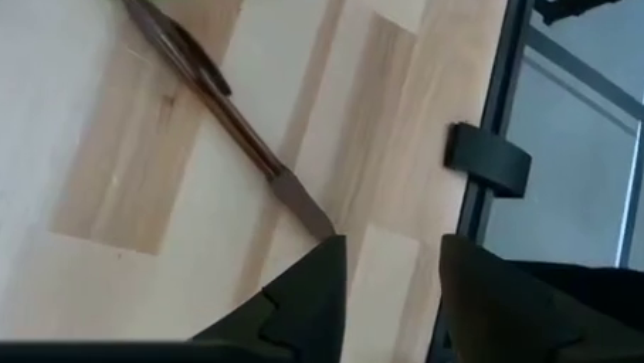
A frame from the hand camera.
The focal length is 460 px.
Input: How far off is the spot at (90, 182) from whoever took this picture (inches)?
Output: 6.9 inches
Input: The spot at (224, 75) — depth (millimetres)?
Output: 196 millimetres
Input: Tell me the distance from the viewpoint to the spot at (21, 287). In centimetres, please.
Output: 16.4 centimetres
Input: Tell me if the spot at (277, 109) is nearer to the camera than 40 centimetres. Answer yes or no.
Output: yes
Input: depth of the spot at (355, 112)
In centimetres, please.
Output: 22.1 centimetres
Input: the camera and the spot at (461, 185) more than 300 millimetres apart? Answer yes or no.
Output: no
